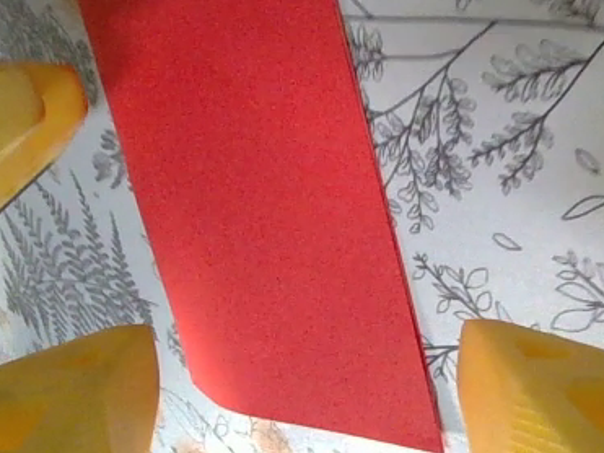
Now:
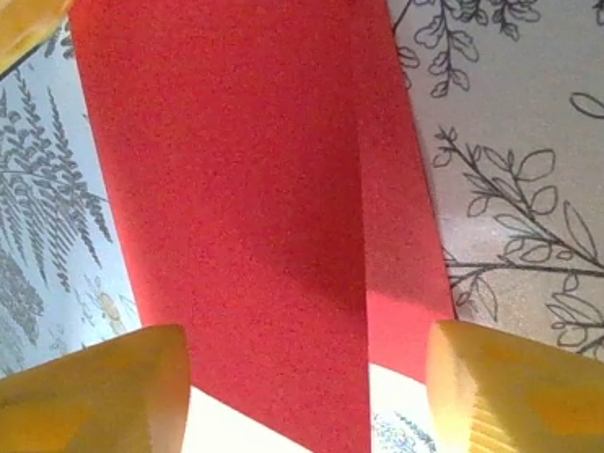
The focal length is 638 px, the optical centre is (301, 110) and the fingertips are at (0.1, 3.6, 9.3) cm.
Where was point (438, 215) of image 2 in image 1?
[417, 312]
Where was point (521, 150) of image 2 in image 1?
[467, 268]
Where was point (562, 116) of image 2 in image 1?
[489, 247]
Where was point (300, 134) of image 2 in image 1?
[316, 249]
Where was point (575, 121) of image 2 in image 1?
[497, 251]
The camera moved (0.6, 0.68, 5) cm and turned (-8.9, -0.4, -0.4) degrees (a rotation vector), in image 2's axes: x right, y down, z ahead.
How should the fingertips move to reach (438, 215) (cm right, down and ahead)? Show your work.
Same point in image 1: (417, 312)
Lens distortion: small
Without the rotation = (417, 312) rotated by (8.9, 0.4, 0.4) degrees = (416, 208)
Disparity in x = 416 - 438 = -22 px
Pixels from centre = 416 - 301 = 115 px
Depth = (focal length · move right - pixels from centre · move ahead) / disparity = (638 · 0.6 - 115 · 5) / (-22) = (382.8 - 575) / (-22) = -192.2 / (-22) = 8.7 cm
Right of the camera = (x - centre x) · depth / focal length = (438 - 301) · 8.7 / 638 = 1.9 cm
Down from the camera = (y - centre y) · depth / focal length = (215 - 110) · 8.7 / 638 = 1.4 cm
From the fingertips = (right, down, depth) - fingertips = (1.9, 1.4, 8.7) - (0.1, 3.6, 9.3) = (1.8, -2.2, -0.6) cm
Would closing now pinch that exact spot? no
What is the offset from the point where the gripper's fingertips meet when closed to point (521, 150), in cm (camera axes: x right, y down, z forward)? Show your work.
Same point in image 1: (467, 268)
Lens distortion: small
Without the rotation = (467, 268) rotated by (8.9, 0.4, 0.4) degrees = (467, 167)
Disparity in x = 467 - 521 = -54 px
Pixels from centre = 467 - 301 = 166 px
Depth = (focal length · move right - pixels from centre · move ahead) / disparity = (638 · 0.6 - 166 · 5) / (-54) = (382.8 - 830) / (-54) = -447.2 / (-54) = 8.3 cm
Right of the camera = (x - centre x) · depth / focal length = (521 - 301) · 8.3 / 638 = 2.9 cm
Down from the camera = (y - centre y) · depth / focal length = (150 - 110) · 8.3 / 638 = 0.5 cm
From the fingertips = (right, down, depth) - fingertips = (2.9, 0.5, 8.3) - (0.1, 3.6, 9.3) = (2.8, -3.1, -1.0) cm
Would closing now pinch that exact spot? no
